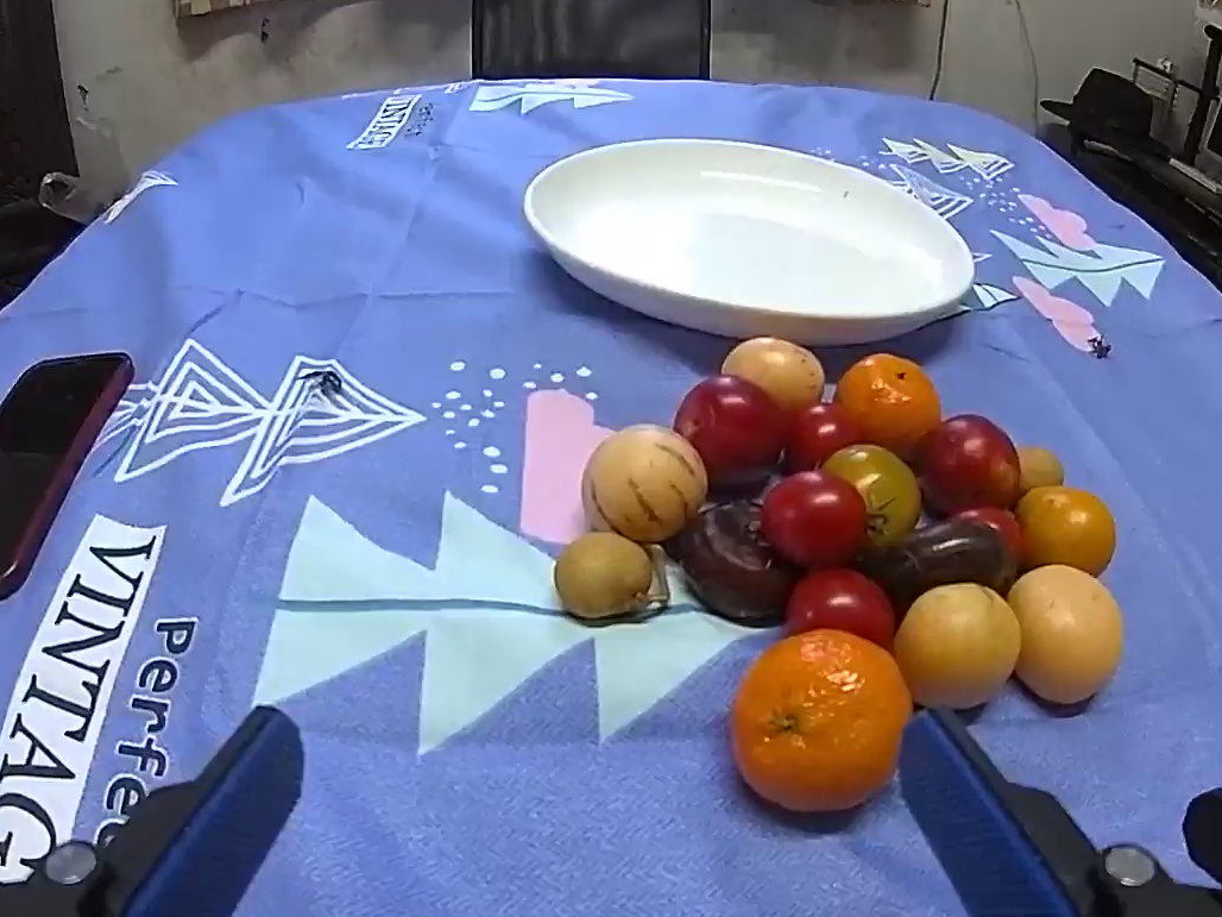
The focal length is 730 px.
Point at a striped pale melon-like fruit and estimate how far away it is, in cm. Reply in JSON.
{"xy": [642, 484], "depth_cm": 22.4}
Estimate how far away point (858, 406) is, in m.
0.268
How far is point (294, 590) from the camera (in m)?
0.224
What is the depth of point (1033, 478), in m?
0.249
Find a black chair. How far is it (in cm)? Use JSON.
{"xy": [591, 20], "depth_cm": 110.0}
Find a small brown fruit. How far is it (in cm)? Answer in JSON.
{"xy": [604, 575], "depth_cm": 21.2}
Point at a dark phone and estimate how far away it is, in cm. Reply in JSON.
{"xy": [21, 475], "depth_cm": 25.5}
